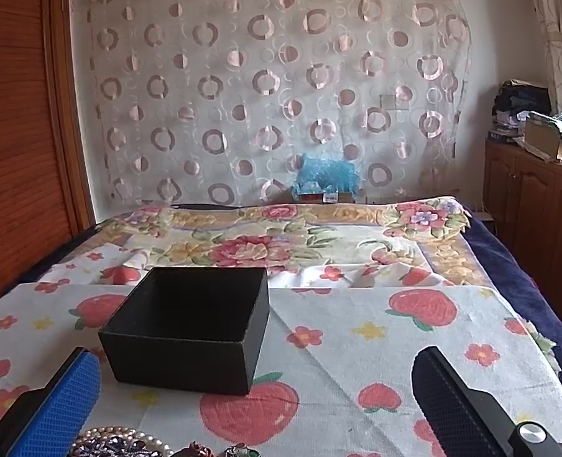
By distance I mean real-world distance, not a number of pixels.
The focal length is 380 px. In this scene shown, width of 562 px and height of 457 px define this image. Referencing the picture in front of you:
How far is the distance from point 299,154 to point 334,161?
205 millimetres

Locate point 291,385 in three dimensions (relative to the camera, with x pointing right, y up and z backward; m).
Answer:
(0.010, -0.132, -0.305)

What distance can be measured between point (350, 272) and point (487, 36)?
5.913 feet

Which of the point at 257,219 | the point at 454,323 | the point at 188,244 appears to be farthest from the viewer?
the point at 257,219

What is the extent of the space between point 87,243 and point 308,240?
0.768 m

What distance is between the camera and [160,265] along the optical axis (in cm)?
118.1

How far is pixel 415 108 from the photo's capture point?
2009 millimetres

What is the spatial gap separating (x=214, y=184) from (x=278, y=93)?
26.08 inches

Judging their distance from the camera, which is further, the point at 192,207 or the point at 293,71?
the point at 293,71

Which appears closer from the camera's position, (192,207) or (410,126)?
(192,207)

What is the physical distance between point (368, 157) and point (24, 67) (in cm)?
179.4

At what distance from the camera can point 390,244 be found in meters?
1.235

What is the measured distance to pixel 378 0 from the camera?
6.000ft

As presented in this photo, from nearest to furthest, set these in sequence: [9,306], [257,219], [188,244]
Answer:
1. [9,306]
2. [188,244]
3. [257,219]

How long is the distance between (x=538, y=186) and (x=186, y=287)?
1741mm

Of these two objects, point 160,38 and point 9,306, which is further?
point 160,38

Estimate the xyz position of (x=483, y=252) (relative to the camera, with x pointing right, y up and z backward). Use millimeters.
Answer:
(652, -69, -1106)

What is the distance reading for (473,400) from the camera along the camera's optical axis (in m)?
0.074

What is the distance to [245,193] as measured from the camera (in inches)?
89.85

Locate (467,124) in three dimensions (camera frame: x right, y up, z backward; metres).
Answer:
(1.103, 0.621, -2.018)

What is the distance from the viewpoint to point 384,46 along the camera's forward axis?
1.921m

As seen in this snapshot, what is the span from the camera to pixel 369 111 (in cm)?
207.4

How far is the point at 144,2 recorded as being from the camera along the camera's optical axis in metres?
1.915
